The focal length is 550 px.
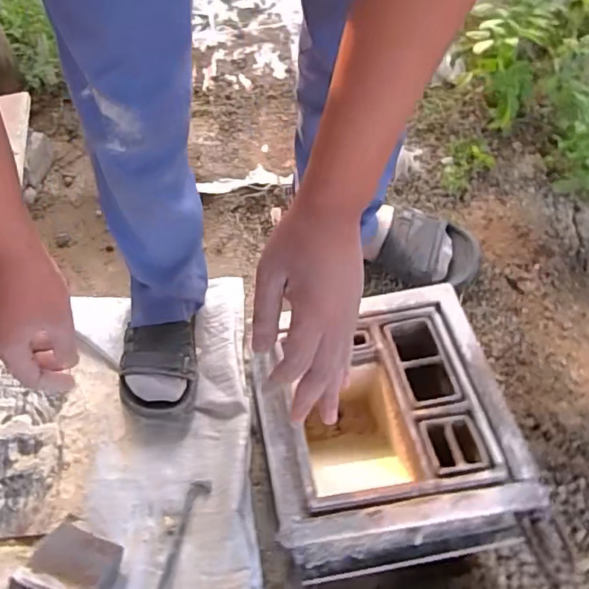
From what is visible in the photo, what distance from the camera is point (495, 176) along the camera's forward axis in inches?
38.33

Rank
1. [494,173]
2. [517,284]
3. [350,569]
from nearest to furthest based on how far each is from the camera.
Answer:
[350,569] → [517,284] → [494,173]

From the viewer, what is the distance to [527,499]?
1.774 feet

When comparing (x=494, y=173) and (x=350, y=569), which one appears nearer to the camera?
(x=350, y=569)

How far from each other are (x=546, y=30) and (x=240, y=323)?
678mm

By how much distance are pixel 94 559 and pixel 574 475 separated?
0.604 metres

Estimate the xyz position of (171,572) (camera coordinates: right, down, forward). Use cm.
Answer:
(-15.8, 34.4, 69.5)

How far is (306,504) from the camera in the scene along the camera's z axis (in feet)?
1.766

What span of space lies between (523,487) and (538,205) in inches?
21.36

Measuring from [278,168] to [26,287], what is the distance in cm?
66.3

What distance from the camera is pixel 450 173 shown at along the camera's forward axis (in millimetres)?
985

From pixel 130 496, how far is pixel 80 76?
21.29 inches

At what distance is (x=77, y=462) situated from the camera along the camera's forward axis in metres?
0.757

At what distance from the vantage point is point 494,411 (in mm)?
582

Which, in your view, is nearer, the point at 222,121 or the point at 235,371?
the point at 235,371

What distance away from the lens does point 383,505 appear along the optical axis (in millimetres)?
539

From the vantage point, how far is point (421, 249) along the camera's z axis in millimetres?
887

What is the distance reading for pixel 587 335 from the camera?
0.861 metres

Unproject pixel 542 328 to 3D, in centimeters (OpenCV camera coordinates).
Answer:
(34.8, 4.4, 85.0)

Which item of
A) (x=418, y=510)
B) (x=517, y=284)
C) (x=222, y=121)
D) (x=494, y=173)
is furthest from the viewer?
(x=222, y=121)

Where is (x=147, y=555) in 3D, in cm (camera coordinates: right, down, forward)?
(-19.2, 33.1, 70.9)

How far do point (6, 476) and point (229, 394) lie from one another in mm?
331
